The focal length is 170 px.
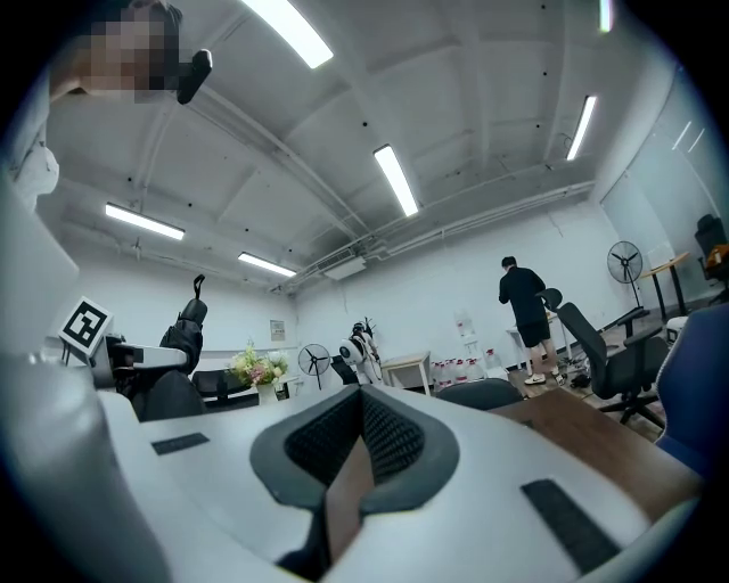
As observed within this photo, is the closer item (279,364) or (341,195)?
(279,364)

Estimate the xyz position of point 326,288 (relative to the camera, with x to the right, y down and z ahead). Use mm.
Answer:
(-1016, -207, 4551)

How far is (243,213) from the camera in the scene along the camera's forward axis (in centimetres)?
233.6

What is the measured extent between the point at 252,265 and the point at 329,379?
324.1 cm

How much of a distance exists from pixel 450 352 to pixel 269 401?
3.062 m

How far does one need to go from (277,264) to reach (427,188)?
320.0 cm

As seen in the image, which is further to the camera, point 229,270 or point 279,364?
point 229,270

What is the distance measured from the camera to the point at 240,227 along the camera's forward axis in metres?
2.562

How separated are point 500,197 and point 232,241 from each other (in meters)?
5.235

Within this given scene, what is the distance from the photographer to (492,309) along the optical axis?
2619mm

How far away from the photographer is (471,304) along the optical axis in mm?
2826

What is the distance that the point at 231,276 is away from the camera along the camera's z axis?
121.33 inches

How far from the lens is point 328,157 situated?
2.007m

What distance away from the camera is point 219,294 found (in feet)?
10.047

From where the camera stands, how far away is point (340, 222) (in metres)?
2.895

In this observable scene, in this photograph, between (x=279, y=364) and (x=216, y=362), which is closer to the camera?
(x=279, y=364)

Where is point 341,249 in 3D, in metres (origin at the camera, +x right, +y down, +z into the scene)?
(-0.431, -0.871, 3.144)

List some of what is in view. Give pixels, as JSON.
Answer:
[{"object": "umbrella", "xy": [189, 326]}]
